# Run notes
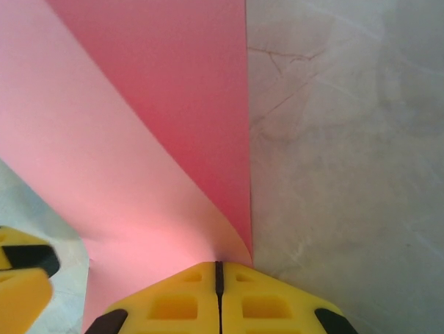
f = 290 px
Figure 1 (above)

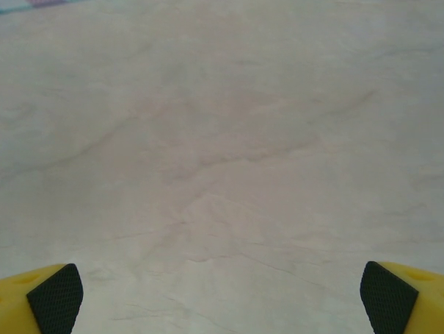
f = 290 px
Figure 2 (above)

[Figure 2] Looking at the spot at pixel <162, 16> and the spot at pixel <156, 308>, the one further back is the spot at pixel <162, 16>.
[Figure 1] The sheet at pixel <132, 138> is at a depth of ten centimetres.
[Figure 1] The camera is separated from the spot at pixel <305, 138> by six centimetres.
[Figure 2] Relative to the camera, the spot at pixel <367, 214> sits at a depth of thirty-three centimetres.
